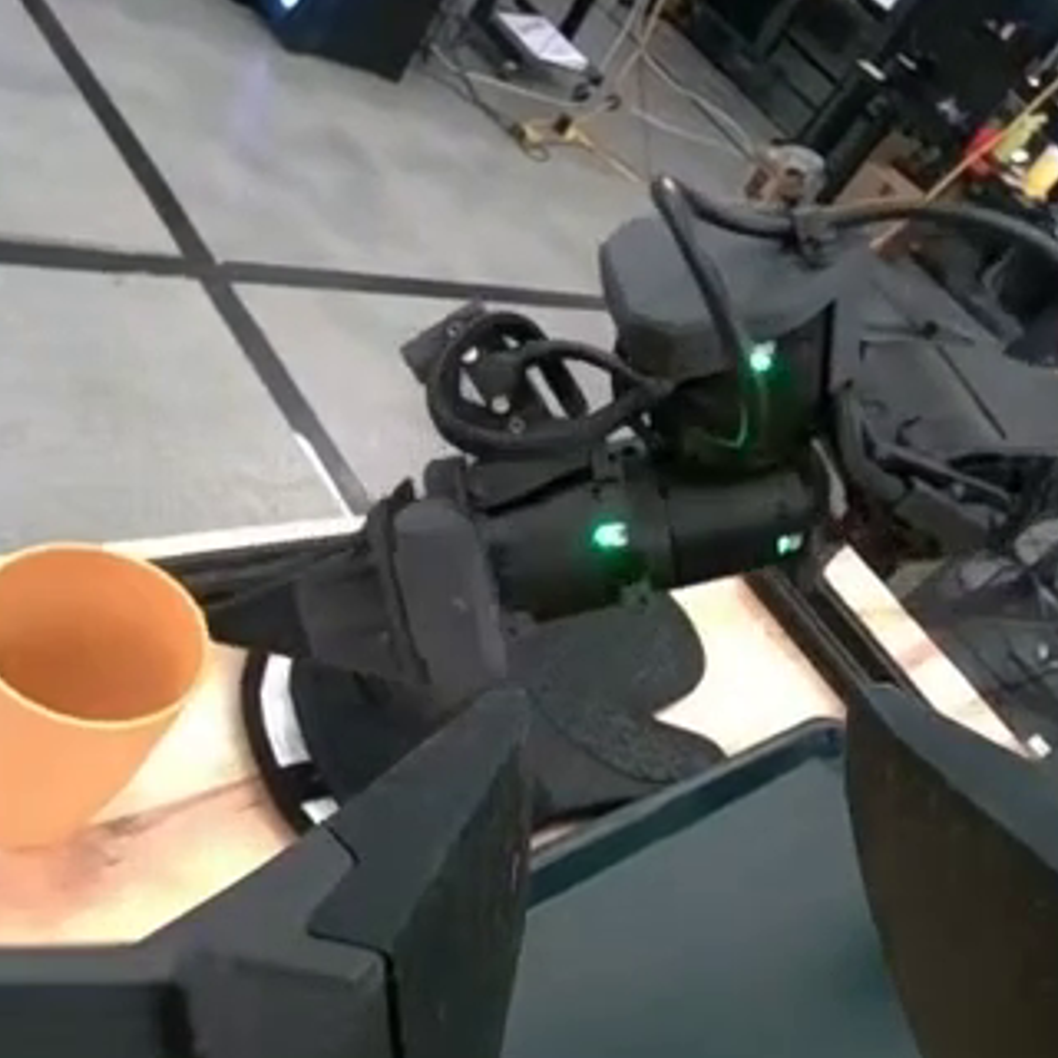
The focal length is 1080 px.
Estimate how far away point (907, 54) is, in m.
4.534
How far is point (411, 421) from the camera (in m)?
2.327
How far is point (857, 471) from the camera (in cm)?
34.6
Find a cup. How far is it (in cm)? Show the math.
Position in the image: (84, 659)
Edge pixels: (47, 845), (104, 549)
Span in pixels = √((104 - 47)² + (845 - 549)²) = 301 px
True span ≈ 11.1 cm
Distance = focal length × true span / span in pixels = 1080 × 11.1 / 301 = 39.8 cm
